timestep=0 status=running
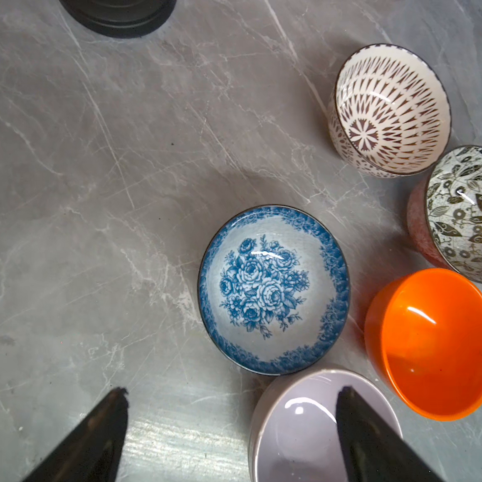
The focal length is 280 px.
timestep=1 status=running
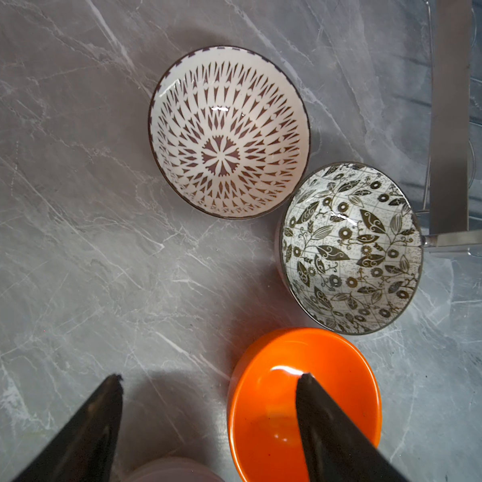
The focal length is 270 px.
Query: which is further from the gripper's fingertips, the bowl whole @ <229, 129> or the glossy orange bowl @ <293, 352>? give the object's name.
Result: the bowl whole
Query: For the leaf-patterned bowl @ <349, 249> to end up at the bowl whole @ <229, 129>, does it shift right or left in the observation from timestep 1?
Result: left
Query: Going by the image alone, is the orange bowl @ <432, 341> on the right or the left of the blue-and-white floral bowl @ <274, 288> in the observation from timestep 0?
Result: right
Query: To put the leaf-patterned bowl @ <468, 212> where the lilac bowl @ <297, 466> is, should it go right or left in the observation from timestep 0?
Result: left
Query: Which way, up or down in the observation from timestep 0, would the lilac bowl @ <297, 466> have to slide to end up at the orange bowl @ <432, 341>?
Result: up
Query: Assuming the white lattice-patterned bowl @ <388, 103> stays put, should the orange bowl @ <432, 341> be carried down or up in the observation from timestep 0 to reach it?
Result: up
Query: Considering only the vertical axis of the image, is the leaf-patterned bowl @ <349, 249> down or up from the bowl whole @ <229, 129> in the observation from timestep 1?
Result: down
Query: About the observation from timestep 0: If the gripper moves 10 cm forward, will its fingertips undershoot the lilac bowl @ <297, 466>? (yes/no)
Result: no
